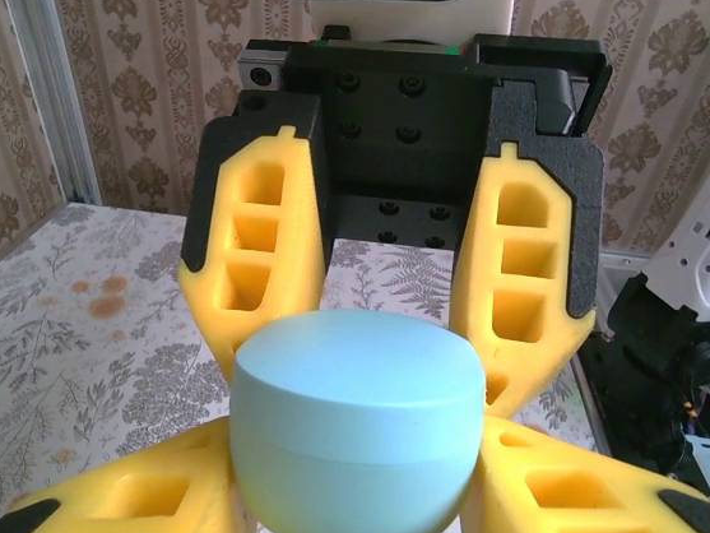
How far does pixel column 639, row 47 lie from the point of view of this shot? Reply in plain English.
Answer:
60.2 cm from the camera.
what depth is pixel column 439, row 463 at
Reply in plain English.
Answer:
Its depth is about 6.5 cm.
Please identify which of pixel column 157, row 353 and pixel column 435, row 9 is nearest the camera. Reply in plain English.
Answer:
Going with pixel column 435, row 9.
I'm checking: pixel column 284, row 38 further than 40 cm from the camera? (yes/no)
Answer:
yes
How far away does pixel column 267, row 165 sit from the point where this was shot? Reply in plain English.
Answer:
Close to 11.2 cm.
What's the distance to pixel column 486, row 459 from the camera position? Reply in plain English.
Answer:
Close to 7.1 cm.
